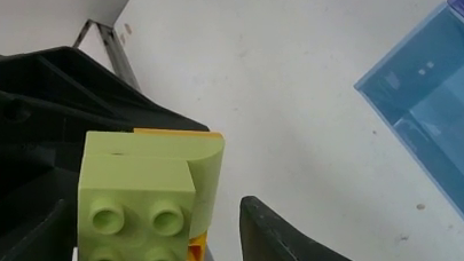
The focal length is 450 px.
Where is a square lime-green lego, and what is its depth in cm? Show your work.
Position in the image: (136, 199)
Edge pixels: (78, 222), (188, 228)
Apparent size = sqrt((188 - 78)**2 + (228 - 222)**2) = 110 px
Actual size ~ 3.1 cm
Depth = focal length * actual size / apparent size = 450 * 3.1 / 110 = 12.7 cm
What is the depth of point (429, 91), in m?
0.34
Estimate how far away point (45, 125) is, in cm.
16.4
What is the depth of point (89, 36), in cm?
81.4
